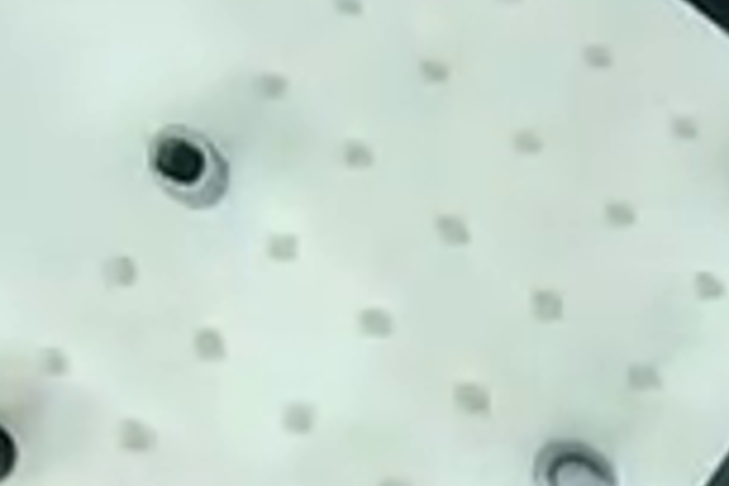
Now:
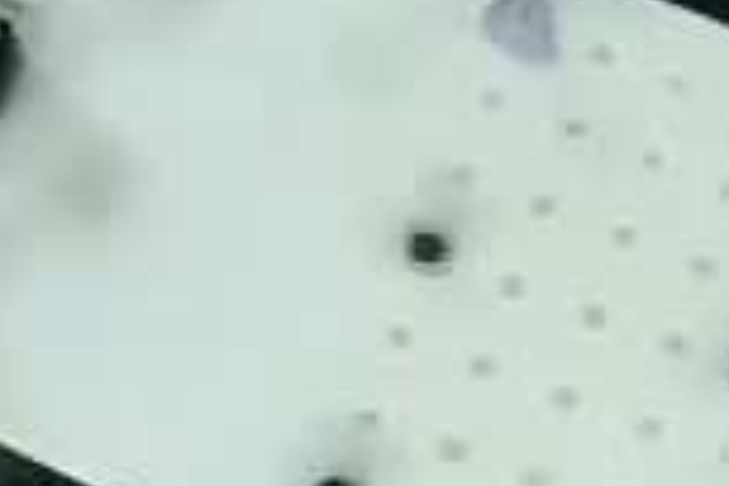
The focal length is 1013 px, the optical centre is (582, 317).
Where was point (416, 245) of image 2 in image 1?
[175, 157]
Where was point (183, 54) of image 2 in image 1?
out of view
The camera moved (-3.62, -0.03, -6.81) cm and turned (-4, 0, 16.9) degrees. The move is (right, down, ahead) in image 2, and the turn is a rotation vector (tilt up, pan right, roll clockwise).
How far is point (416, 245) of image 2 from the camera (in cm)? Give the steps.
In image 1: (175, 157)
Lens distortion: too large to triangulate
Depth ~ 21.8 cm
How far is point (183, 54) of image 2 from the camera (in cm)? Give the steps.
In image 1: out of view, so can't triangulate
Depth ~ 22.2 cm
